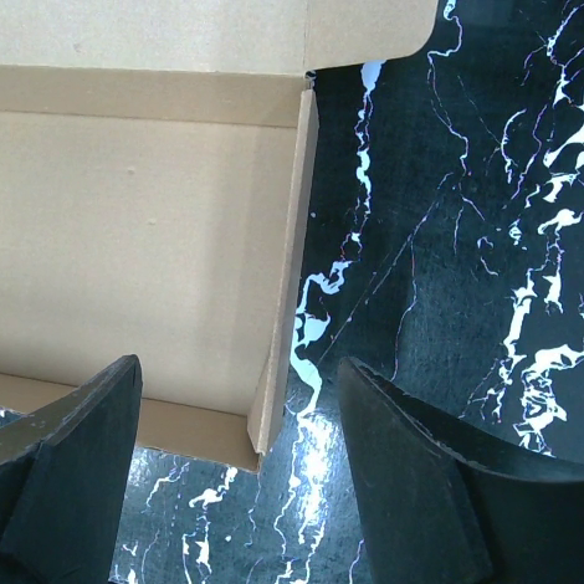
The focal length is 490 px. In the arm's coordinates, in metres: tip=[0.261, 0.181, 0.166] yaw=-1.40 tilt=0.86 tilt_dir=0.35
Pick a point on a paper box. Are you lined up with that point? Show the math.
Paper box: at (82, 174)
Where the gripper would land if lowered vertically: (280, 337)
Gap right in the image ≈ -0.135 m
Gap up in the image ≈ 0.099 m
Image right, in the arm's axes = (cos(yaw), sin(yaw)) = (cos(-1.40), sin(-1.40)) = (0.170, -0.985)
Image up, in the arm's axes = (-sin(yaw), cos(yaw)) = (0.985, 0.170)
Move = gap right · image right + gap up · image up = -0.135 · (0.170, -0.985) + 0.099 · (0.985, 0.170) = (0.075, 0.150) m
Target = tip + move = (0.261, 0.181) + (0.075, 0.150) = (0.336, 0.331) m
Length of the move = √(0.075² + 0.150²) = 0.168 m
Lined up (within 0.02 m)? 0.168 ≥ 0.02, so no
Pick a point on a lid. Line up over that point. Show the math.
Lid: at (204, 36)
Where the gripper would land if lowered vertically: (280, 337)
Gap right in the image ≈ -0.033 m
Gap up in the image ≈ 0.144 m
Image right, in the arm's axes = (cos(yaw), sin(yaw)) = (cos(-1.40), sin(-1.40)) = (0.170, -0.985)
Image up, in the arm's axes = (-sin(yaw), cos(yaw)) = (0.985, 0.170)
Move = gap right · image right + gap up · image up = -0.033 · (0.170, -0.985) + 0.144 · (0.985, 0.170) = (0.136, 0.057) m
Target = tip + move = (0.261, 0.181) + (0.136, 0.057) = (0.397, 0.238) m
Length of the move = √(0.136² + 0.057²) = 0.147 m
Already lined up (within 0.02 m)? 0.147 ≥ 0.02, so no
